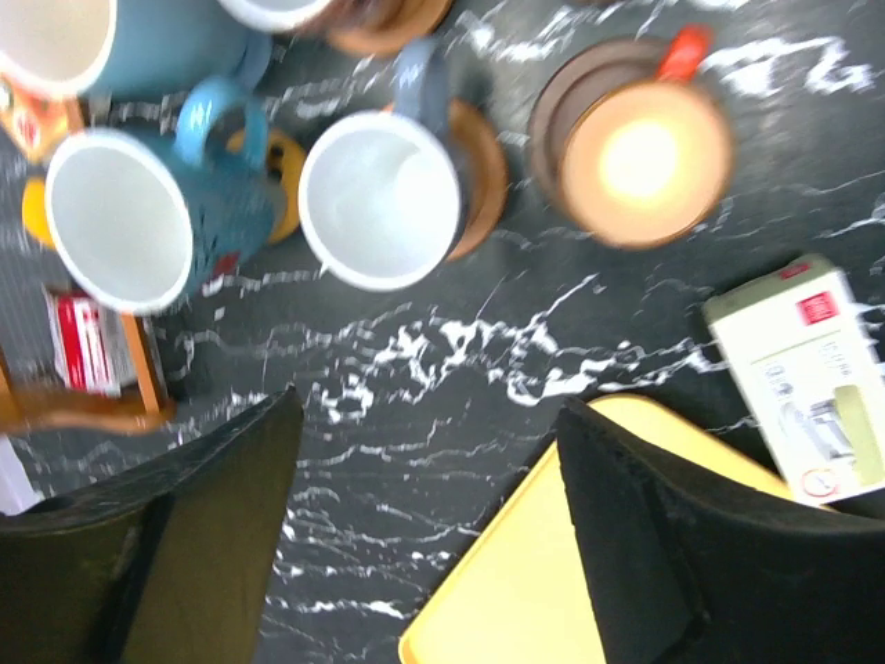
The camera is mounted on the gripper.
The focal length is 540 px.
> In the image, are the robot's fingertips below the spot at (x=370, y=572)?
no
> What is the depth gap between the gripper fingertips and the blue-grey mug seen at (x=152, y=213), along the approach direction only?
0.153 meters
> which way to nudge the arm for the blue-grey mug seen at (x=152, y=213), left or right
left
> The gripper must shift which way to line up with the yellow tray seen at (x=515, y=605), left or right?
right
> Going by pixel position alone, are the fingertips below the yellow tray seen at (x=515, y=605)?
no
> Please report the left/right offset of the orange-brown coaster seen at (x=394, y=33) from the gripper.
left by 0.019 meters
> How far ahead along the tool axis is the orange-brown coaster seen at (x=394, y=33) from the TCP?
0.214 meters
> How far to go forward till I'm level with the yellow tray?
0.021 meters
